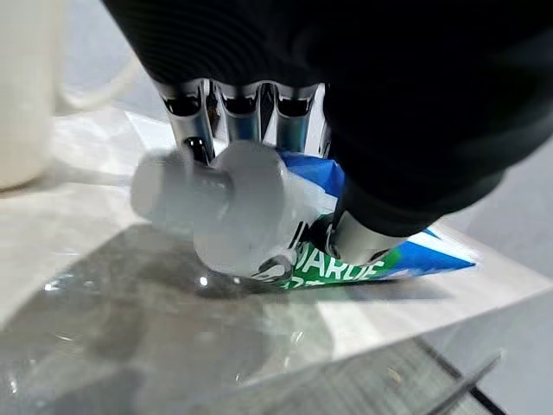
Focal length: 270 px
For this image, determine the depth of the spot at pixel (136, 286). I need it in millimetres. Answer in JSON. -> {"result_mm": 101}
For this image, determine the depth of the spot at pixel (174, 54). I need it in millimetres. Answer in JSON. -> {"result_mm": 67}
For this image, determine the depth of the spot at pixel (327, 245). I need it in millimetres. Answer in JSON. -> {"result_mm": 122}
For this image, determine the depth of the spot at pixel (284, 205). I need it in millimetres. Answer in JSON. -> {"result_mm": 98}
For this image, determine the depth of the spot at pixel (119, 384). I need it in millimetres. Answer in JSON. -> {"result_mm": 77}
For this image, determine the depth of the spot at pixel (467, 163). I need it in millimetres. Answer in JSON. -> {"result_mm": 51}
